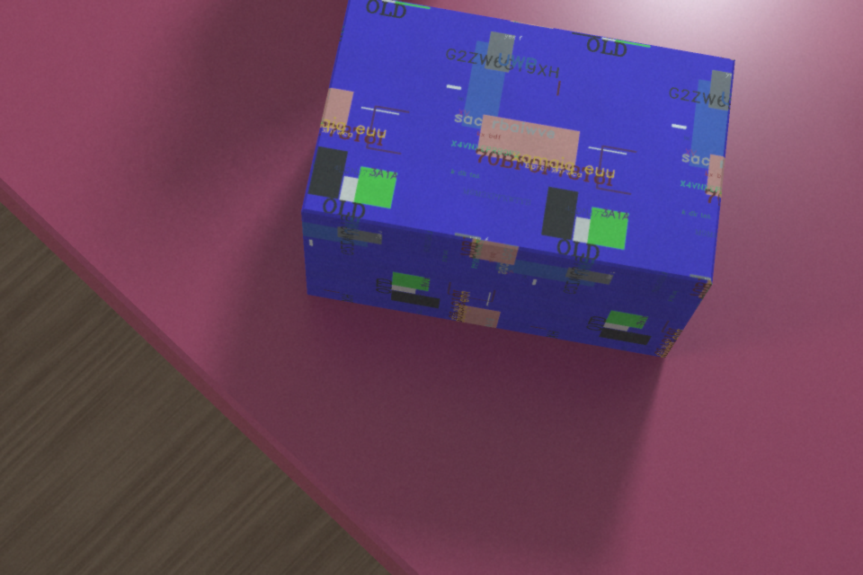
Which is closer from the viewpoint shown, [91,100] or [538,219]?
[538,219]

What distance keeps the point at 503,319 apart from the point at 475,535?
71 mm

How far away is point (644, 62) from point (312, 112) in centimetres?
12.5

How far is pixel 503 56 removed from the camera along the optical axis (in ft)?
1.443

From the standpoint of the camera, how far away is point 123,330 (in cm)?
139.7

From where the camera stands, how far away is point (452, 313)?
1.552ft

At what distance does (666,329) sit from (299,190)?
0.135m

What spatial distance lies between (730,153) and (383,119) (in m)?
0.144

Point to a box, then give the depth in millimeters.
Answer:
(517, 176), 425 millimeters

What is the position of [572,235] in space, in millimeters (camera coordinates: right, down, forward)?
(41, -15, 419)

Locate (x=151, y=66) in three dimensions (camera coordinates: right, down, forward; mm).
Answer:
(-99, -79, 509)

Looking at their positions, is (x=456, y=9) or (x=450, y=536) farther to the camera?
(x=456, y=9)

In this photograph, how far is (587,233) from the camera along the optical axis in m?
0.419

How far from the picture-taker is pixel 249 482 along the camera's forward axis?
1349mm

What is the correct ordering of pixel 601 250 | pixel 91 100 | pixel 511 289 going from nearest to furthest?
pixel 601 250 < pixel 511 289 < pixel 91 100

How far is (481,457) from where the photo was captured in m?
0.463

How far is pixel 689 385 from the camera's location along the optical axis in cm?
47.6

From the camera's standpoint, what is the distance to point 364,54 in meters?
0.438
